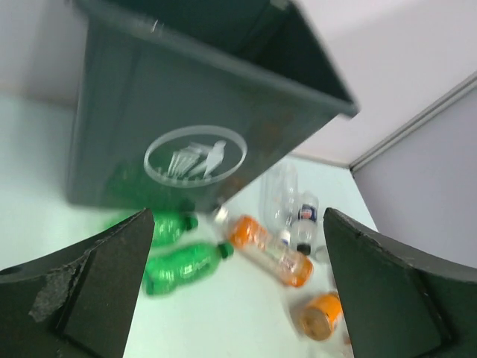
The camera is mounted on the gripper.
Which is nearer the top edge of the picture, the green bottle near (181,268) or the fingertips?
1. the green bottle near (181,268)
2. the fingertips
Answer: 2.
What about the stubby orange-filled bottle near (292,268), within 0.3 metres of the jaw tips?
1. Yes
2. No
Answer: 2.
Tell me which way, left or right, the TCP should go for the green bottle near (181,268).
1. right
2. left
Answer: 2.
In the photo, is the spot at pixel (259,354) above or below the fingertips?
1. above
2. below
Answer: 2.
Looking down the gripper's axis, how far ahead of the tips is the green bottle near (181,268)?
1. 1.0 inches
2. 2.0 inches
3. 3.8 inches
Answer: 3.
